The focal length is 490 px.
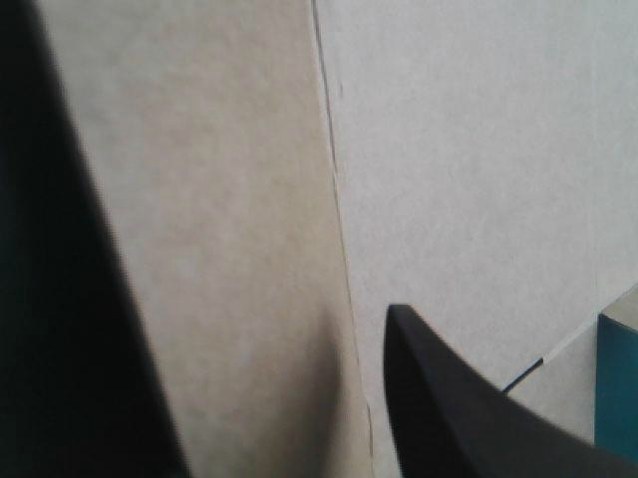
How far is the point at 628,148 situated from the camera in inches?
11.65

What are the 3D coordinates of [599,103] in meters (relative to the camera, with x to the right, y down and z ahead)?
(0.152, -0.060, 0.267)

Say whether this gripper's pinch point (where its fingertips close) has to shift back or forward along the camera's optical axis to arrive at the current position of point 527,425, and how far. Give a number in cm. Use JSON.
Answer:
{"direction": "back", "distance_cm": 5.1}

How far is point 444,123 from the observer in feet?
0.622

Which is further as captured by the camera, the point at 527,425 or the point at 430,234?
the point at 430,234

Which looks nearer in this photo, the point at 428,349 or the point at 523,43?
the point at 428,349

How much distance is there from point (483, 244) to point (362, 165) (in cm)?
8.0

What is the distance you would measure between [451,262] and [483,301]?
3.2 cm

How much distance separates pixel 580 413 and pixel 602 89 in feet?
0.612

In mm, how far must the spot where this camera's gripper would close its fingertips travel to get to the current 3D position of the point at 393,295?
66

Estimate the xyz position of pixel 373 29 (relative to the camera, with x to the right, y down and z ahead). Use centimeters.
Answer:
(1.9, -6.1, 16.2)

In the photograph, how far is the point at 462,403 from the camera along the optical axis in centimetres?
7.6

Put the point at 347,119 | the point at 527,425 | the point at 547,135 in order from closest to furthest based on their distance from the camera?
the point at 527,425 < the point at 347,119 < the point at 547,135

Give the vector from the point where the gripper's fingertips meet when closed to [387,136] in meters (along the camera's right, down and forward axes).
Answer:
(0.023, -0.059, 0.052)

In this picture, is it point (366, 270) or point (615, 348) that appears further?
point (615, 348)

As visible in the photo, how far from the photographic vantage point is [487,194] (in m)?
0.212

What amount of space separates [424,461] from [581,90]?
0.232 metres

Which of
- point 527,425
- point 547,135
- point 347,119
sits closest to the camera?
point 527,425

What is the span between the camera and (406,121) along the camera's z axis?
17.7 centimetres

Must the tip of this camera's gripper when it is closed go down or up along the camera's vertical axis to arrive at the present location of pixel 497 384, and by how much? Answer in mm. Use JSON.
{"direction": "down", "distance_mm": 48}

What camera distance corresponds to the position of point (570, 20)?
24.0 cm

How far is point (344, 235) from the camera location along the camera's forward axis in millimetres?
163

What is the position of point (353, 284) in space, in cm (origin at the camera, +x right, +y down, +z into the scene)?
(1.3, 2.4, 16.8)

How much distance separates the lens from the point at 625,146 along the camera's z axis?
29.4 cm

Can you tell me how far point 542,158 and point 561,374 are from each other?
12.2cm

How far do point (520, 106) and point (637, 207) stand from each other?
0.152m

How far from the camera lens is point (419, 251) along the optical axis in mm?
188
